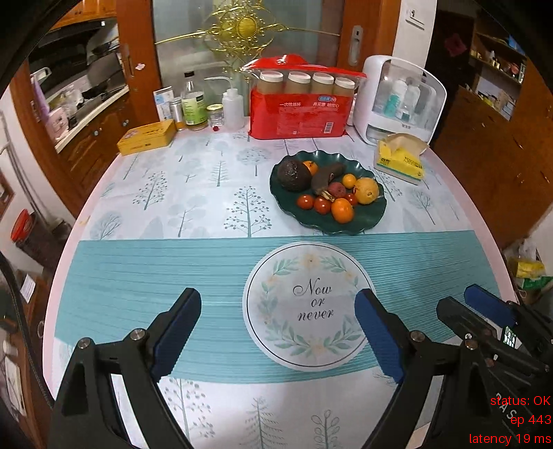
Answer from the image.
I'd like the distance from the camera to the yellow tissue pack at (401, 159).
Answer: 17.4 in.
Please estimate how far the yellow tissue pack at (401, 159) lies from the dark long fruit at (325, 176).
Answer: 9.3 in.
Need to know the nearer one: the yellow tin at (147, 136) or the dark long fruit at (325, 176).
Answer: The dark long fruit.
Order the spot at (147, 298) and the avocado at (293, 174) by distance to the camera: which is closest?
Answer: The spot at (147, 298).
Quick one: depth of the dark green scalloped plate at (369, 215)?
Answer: 14.7 in.
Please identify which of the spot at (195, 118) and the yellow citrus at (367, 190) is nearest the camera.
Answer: The yellow citrus at (367, 190).
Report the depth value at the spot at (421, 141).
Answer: 16.0 in.
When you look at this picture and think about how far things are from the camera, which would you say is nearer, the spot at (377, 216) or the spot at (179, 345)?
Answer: The spot at (179, 345).
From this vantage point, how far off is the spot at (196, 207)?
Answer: 15.3 in.
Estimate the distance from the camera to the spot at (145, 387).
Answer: 1.8 in.
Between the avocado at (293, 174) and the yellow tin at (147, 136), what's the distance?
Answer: 18.1 in.
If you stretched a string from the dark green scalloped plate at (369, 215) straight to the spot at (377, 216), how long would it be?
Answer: 0.6 in.
